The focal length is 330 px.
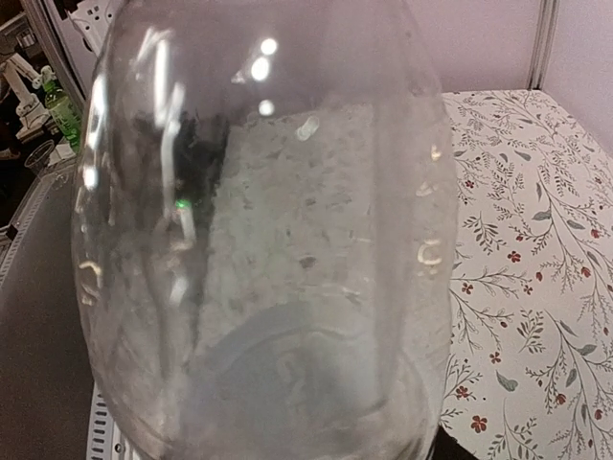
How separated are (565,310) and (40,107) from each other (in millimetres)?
1510

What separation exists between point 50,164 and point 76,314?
57.6 cm

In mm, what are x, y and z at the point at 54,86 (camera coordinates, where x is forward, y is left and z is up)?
(569, 608, 340)

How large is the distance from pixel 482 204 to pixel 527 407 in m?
0.260

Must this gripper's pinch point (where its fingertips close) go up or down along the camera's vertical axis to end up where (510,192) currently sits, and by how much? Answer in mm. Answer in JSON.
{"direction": "up", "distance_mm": 103}

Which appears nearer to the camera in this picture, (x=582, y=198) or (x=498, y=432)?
(x=498, y=432)

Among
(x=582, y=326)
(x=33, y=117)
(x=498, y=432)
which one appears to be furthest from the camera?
(x=33, y=117)

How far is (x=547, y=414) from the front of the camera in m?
0.219

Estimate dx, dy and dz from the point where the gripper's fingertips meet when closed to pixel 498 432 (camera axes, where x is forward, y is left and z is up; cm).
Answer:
(13.0, -17.3, -13.4)

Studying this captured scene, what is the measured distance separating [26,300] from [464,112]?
0.849 m

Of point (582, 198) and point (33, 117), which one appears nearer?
point (582, 198)

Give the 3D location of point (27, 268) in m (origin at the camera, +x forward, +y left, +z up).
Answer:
(0.452, 0.524, -0.076)

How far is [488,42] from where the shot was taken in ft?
1.795

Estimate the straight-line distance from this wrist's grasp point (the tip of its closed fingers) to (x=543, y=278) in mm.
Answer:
348

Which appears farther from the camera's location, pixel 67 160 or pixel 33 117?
pixel 33 117

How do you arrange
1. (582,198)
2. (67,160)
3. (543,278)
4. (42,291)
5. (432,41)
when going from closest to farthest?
(543,278) < (582,198) < (42,291) < (432,41) < (67,160)

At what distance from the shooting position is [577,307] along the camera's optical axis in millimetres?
276

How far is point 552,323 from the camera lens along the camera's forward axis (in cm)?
27.5

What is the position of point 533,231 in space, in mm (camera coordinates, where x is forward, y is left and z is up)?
(351, -291, -4)

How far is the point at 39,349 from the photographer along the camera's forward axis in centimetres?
34.2

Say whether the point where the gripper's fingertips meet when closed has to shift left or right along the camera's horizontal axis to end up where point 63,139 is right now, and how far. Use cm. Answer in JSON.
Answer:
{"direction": "left", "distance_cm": 72.8}

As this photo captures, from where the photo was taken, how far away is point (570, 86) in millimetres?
492

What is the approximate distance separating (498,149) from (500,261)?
0.723 ft

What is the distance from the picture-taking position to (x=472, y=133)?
489 mm

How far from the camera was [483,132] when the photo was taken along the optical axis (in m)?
0.488

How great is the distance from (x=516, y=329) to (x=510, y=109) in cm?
45.2

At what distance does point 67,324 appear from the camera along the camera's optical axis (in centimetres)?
36.6
